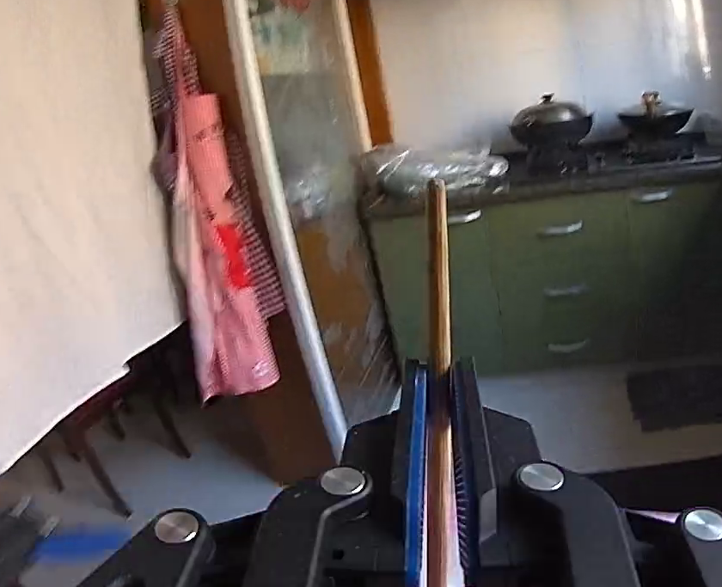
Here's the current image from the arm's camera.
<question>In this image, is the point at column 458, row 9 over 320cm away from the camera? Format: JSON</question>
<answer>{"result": false}</answer>
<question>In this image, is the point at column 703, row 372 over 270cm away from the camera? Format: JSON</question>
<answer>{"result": false}</answer>
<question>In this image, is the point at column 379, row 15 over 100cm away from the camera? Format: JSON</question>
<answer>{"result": true}</answer>
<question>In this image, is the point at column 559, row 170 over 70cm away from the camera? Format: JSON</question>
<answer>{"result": true}</answer>
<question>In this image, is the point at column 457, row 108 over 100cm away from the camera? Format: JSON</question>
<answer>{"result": true}</answer>
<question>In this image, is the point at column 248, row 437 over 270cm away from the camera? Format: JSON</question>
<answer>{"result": false}</answer>
